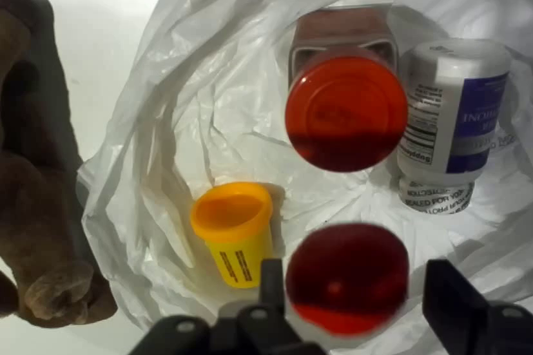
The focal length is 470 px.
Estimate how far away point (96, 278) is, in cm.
32.9
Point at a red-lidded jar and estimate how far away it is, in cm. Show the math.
Position in the image: (347, 109)
Edge pixels: (289, 94), (401, 86)
Size in the image = √((401 - 289)² + (94 - 86)²) = 112 px
True size ≈ 3.9 cm
Depth = focal length × true size / size in the image = 470 × 3.9 / 112 = 16.4 cm
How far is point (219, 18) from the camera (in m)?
0.202
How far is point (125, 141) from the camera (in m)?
0.248
